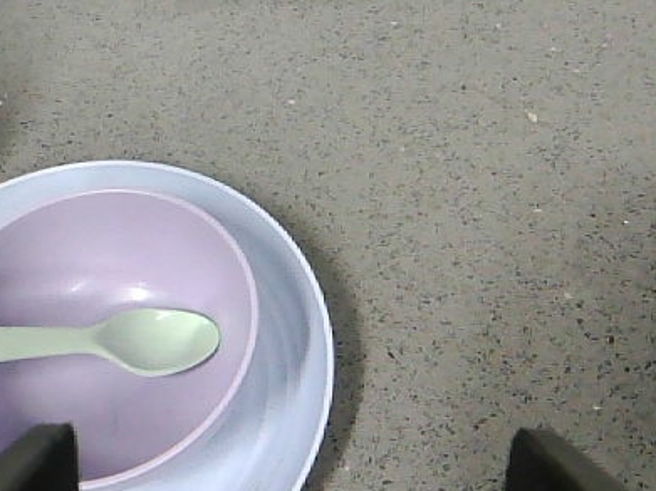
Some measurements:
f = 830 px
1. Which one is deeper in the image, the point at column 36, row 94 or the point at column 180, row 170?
the point at column 36, row 94
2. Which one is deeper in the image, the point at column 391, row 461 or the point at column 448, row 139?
the point at column 448, row 139
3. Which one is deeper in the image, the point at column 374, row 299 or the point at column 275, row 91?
the point at column 275, row 91
